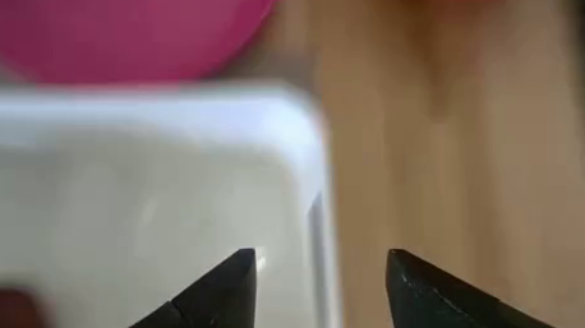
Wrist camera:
Relative to the jaws, the side-to-side position of the pink plate located at (81, 22) is 12.9 centimeters to the left.
For the fingertips to be even with the pink plate located at (81, 22), the arm must advance 16.0 centimeters.
